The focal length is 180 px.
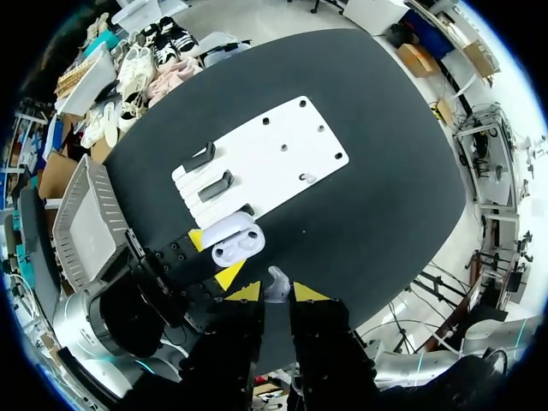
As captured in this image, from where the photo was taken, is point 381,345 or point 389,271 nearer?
point 389,271

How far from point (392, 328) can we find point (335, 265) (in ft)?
5.744

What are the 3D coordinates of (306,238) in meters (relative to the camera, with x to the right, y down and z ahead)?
(0.052, 0.043, 0.325)

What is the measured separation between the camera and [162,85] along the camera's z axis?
1.415 feet

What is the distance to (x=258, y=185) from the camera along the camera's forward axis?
304 mm

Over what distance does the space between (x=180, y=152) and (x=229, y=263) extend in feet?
0.867

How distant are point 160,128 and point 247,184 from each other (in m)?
0.235

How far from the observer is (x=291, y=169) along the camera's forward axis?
12.01 inches

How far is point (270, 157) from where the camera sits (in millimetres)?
301

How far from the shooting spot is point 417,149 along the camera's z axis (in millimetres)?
327

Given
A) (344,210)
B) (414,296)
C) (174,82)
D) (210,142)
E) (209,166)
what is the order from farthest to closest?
1. (414,296)
2. (174,82)
3. (344,210)
4. (209,166)
5. (210,142)

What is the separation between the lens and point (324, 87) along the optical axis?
30.4 cm

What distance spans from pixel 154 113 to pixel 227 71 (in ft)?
0.612

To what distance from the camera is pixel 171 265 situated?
0.145 m

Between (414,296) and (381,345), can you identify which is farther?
(414,296)

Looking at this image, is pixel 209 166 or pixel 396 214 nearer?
pixel 209 166

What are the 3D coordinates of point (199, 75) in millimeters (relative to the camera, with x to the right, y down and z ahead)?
(-174, -311, 286)

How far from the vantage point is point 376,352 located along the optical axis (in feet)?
1.311

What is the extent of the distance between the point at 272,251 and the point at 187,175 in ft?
0.684

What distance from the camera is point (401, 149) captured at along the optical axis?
0.324m

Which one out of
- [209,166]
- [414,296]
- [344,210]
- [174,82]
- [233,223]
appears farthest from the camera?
[414,296]

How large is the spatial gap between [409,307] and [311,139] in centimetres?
184.0

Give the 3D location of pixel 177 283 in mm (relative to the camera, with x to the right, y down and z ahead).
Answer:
(-99, 68, 150)
